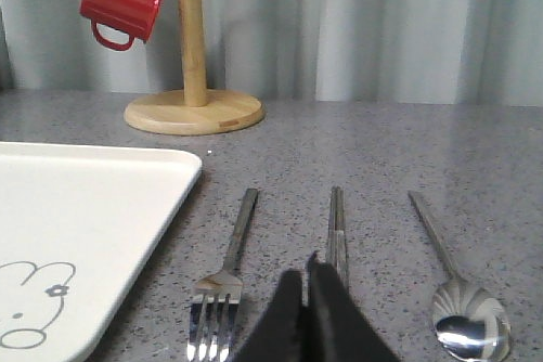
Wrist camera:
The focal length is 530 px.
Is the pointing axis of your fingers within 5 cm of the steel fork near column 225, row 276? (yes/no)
no
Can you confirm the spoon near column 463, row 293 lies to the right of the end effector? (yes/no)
yes
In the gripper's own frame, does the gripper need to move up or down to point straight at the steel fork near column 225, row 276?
Shift down.
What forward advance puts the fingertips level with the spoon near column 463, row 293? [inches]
About 6.0 in, forward only.
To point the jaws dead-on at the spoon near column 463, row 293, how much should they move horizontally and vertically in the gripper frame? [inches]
Move 3.4 in to the right and 3.9 in down.
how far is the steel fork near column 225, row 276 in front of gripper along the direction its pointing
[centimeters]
The steel fork near column 225, row 276 is 14.0 cm ahead.
